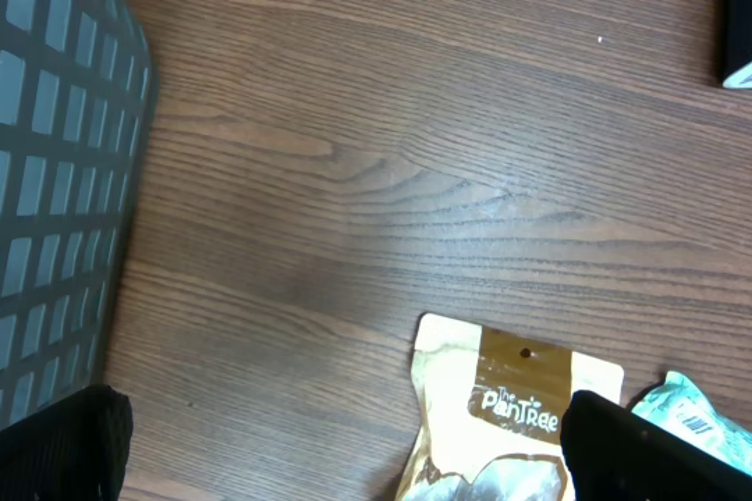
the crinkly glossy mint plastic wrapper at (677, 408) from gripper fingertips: 34.0 centimeters.
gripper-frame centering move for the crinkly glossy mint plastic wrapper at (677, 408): 24.2 centimeters right, then 17.0 centimeters down.
